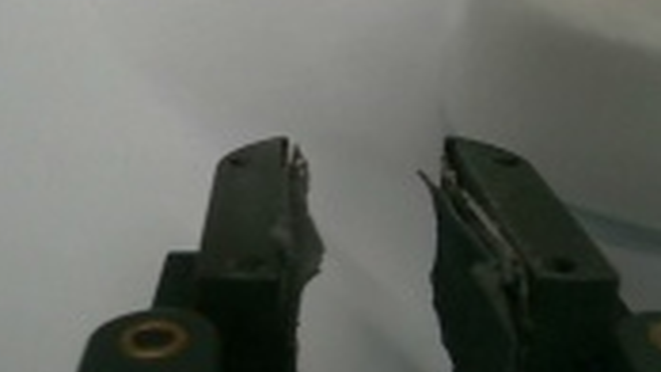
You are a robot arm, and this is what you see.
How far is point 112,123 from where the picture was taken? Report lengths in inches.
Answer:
6.3
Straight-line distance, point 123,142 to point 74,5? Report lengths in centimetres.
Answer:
4.0
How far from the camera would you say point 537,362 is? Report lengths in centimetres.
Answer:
7.5
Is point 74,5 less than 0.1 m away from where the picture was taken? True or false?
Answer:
False.
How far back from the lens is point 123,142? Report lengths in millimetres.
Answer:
158
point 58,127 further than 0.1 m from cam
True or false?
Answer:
True.
